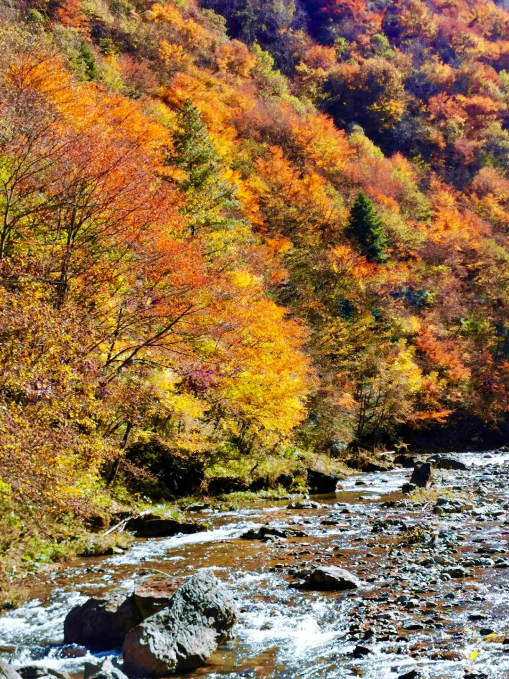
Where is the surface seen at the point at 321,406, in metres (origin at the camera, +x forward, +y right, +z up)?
(30.47, 3.82, -3.82)

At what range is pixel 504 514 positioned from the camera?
1449 centimetres

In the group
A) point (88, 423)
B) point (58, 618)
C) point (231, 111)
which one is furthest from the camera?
point (231, 111)

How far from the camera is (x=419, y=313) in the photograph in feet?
168

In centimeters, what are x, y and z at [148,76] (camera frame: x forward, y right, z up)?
(5681, -1130, 2810)

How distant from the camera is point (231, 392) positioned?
1939 centimetres

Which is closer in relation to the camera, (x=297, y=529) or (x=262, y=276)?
(x=297, y=529)

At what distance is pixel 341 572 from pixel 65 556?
543 cm

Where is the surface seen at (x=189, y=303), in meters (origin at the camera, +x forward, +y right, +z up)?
(14.88, -1.83, 1.00)

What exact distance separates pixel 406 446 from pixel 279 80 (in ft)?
203

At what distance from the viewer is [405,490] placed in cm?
1939

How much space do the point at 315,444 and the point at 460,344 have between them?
975 inches

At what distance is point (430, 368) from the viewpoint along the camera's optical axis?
43.8 metres

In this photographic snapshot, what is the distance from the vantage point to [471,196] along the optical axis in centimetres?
7644

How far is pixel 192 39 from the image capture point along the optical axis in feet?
230

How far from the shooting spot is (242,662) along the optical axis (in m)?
6.29

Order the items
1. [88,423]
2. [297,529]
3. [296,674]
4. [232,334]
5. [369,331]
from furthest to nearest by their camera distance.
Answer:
[369,331] > [232,334] > [297,529] > [88,423] > [296,674]

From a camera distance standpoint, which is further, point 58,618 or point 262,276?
point 262,276

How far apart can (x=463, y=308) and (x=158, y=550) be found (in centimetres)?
4786

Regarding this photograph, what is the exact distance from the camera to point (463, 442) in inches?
1656

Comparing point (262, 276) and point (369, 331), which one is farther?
point (369, 331)

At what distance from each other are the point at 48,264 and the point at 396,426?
32458 mm

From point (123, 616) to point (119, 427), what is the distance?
943cm
